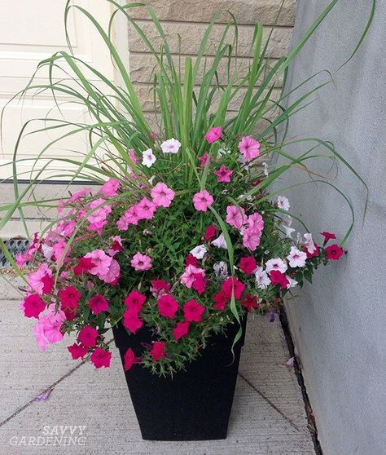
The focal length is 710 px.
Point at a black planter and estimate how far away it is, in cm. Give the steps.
Position in the image: (185, 390)
Endpoints: (131, 399), (235, 382)
Size in the image = √((235 - 131)² + (399 - 382)²) = 105 px
Real size ≈ 28.0 cm
Depth = focal length · real size / size in the image = 710 · 28.0 / 105 = 189.3 cm
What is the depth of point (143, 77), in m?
2.367
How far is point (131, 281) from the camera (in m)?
1.764
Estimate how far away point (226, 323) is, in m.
1.723
